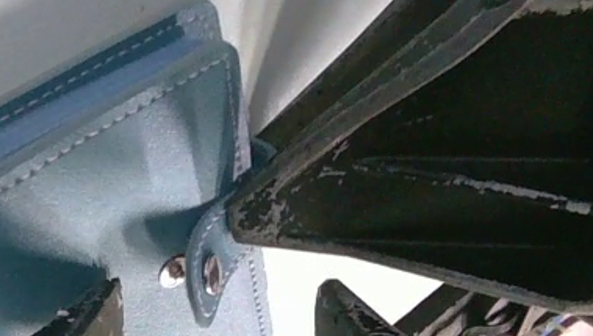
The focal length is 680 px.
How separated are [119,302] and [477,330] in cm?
27.1

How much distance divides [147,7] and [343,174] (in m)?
0.054

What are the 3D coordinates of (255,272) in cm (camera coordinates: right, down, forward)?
(-1.2, 3.0, 18.9)

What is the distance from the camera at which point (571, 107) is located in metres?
0.133

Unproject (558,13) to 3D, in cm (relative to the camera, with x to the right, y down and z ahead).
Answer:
(4.5, -2.7, 12.4)

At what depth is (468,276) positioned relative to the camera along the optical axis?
14.6 centimetres

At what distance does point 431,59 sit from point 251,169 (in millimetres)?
57

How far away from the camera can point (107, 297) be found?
127 millimetres

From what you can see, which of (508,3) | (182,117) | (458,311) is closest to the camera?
(508,3)

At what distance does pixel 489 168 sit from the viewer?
14.0 centimetres

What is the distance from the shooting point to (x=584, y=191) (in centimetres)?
13.4

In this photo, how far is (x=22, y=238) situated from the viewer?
4.77 inches

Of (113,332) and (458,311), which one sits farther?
(458,311)

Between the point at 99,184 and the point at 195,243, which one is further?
the point at 195,243

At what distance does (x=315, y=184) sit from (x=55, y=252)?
5.7 centimetres

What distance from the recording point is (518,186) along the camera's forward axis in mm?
138

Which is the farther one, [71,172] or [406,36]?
[406,36]

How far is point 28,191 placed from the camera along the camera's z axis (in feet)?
0.390

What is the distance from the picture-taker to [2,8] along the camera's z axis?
116 millimetres

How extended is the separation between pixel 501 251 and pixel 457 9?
5.3cm

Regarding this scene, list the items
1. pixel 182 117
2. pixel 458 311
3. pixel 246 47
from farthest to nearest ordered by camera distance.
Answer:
pixel 458 311 > pixel 246 47 > pixel 182 117

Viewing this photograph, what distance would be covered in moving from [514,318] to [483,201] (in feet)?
0.866

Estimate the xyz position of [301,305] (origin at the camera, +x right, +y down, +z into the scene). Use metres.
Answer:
(0.001, 0.049, 0.240)
